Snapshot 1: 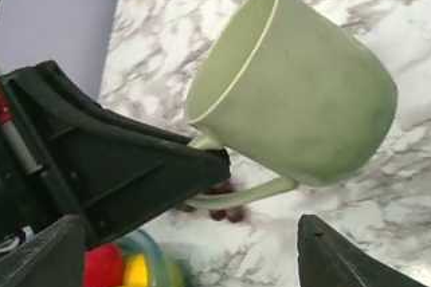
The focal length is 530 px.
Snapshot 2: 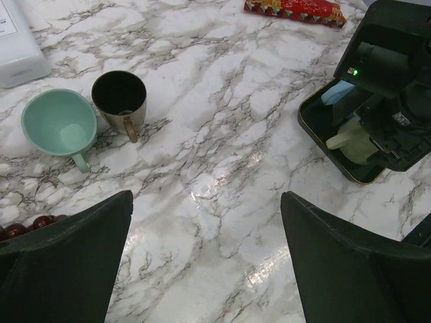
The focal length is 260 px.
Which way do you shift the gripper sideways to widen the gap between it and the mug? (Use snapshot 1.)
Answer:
left
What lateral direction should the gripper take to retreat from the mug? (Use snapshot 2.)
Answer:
right
